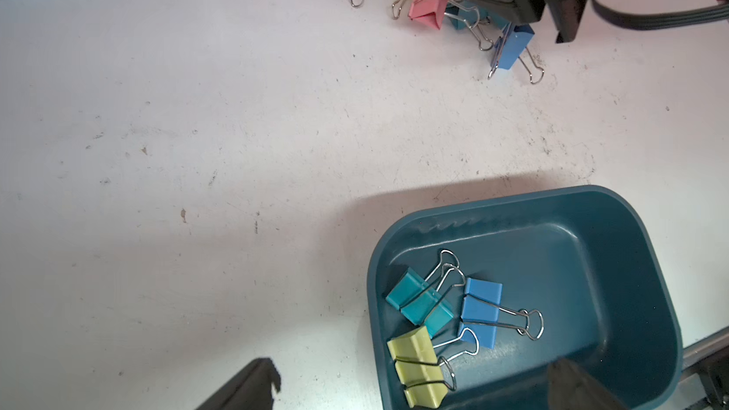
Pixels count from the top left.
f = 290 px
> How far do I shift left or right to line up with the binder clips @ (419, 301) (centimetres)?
right by 0.9 centimeters
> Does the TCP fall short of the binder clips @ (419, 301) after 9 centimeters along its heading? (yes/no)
yes
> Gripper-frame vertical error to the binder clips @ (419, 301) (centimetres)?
down by 8.5 centimeters
